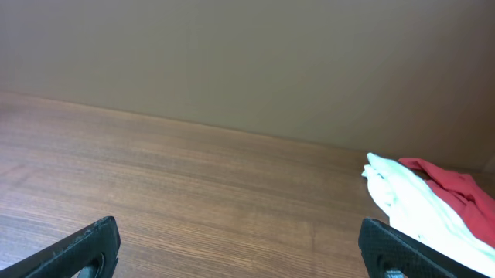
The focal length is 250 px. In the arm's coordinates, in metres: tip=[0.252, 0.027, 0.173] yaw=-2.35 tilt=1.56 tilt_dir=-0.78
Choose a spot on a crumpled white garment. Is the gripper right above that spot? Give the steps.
Crumpled white garment: at (421, 208)
Spot straight below the gripper: below the image
Error right in the image ≈ 0.295 m
Error up in the image ≈ 0.232 m
Image right, in the arm's axes = (cos(yaw), sin(yaw)) = (cos(-2.35), sin(-2.35)) = (-0.703, -0.711)
Image up, in the arm's axes = (-sin(yaw), cos(yaw)) = (0.711, -0.703)
Move = error right * image right + error up * image up = 0.295 * (-0.703, -0.711) + 0.232 * (0.711, -0.703) = (-0.042, -0.373) m
Target = tip + move = (0.252, 0.027) + (-0.042, -0.373) = (0.210, -0.346) m
Length of the move = sqrt((-0.042)^2 + (-0.373)^2) = 0.375 m
Lined up (within 0.02 m)? 0.375 >= 0.02, so no
